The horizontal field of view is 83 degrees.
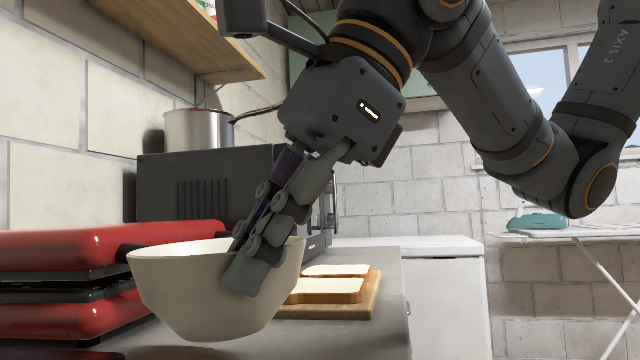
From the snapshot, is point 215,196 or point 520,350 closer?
point 215,196

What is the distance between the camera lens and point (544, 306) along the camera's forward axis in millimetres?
2086

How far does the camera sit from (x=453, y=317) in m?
1.60

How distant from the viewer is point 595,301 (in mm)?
2036

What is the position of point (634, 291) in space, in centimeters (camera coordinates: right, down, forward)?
(172.6, 61.2, 200.1)

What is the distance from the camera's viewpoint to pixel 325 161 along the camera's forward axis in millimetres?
223

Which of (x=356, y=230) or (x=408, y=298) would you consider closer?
(x=408, y=298)

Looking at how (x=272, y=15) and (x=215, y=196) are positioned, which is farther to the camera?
(x=272, y=15)

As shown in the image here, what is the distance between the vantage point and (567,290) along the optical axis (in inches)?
81.41

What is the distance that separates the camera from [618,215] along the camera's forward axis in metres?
2.04

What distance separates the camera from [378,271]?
64.5cm

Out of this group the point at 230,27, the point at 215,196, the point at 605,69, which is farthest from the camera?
the point at 215,196

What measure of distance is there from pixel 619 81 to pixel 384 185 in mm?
1929

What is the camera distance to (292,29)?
2181 mm

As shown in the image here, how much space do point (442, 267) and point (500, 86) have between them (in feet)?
4.77

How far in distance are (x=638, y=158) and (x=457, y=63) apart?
2412 millimetres

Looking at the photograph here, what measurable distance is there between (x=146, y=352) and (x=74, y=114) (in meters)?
0.57

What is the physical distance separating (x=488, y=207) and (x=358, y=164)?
32.45 inches

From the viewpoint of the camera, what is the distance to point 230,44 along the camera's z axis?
3.204 feet

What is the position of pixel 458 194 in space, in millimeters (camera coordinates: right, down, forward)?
(844, 88, 2223)

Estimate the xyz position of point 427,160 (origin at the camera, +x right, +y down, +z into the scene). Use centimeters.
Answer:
(67.1, -12.2, 227.7)

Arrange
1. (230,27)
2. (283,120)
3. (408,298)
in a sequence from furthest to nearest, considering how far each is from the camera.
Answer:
(408,298) → (283,120) → (230,27)

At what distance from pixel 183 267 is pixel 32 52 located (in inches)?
25.42
